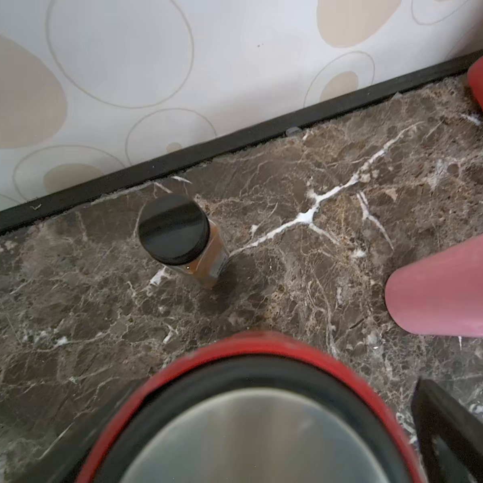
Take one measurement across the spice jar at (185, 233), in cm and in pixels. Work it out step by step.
Actual size: about 4.1 cm
Edge pixels: (165, 266), (201, 208)
Size in the image = sqrt((201 - 165)^2 + (266 - 208)^2) = 68 px
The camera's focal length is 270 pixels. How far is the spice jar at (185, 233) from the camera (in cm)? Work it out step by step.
Depth = focal length * actual size / size in the image = 270 * 4.1 / 68 = 16.3 cm
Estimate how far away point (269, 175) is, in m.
0.304
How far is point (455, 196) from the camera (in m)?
0.315
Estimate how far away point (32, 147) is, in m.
0.251
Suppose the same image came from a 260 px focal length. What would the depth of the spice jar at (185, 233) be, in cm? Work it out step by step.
Depth = focal length * actual size / size in the image = 260 * 4.1 / 68 = 15.7 cm
